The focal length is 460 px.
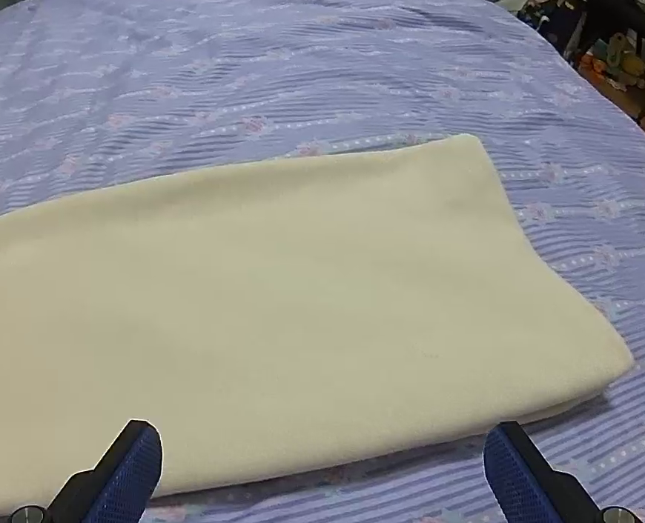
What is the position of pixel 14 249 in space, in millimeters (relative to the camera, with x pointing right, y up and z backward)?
(-239, 15, -296)

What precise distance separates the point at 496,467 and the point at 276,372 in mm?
160

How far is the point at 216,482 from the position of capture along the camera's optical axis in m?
0.201

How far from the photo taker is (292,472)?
204mm

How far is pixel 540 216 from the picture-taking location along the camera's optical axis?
0.344m

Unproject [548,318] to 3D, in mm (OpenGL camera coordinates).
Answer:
(143, -34, -260)

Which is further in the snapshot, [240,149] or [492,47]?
[492,47]

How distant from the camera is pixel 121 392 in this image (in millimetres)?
235

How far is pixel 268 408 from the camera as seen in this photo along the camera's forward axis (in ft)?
0.746

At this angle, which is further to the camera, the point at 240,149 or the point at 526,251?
the point at 240,149

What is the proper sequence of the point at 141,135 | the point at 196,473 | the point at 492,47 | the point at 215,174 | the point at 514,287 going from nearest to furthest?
the point at 196,473 < the point at 514,287 < the point at 215,174 < the point at 141,135 < the point at 492,47

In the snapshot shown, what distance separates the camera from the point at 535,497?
0.076 meters

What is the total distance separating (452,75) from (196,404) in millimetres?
455

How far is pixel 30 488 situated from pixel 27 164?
1.024ft

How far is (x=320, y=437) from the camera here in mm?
215

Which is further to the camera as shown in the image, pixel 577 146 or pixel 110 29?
pixel 110 29

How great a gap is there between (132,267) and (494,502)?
267mm

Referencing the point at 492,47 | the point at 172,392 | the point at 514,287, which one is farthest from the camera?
the point at 492,47

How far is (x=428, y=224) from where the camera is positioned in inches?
12.68

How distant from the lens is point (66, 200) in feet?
1.073

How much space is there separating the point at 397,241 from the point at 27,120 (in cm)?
43.3

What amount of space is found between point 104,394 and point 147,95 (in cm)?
33.1

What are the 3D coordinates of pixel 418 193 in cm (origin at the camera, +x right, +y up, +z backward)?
(7.3, 5.3, -34.2)
